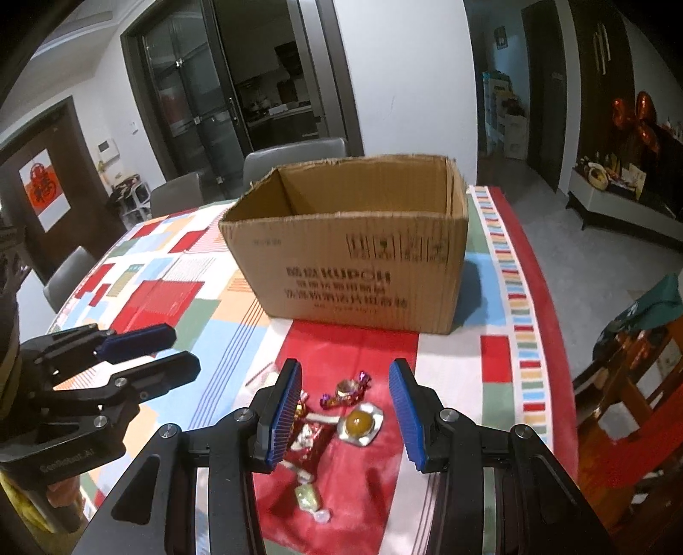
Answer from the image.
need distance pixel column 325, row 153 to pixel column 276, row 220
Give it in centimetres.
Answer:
54 cm.
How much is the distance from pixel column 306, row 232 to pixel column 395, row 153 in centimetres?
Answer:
125 cm.
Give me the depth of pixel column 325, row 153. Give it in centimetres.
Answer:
65 cm.
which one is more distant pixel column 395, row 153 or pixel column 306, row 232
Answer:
Pixel column 395, row 153.
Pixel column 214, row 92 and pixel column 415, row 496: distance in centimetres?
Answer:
198 cm.
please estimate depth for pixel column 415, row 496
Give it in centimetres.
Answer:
17 cm.
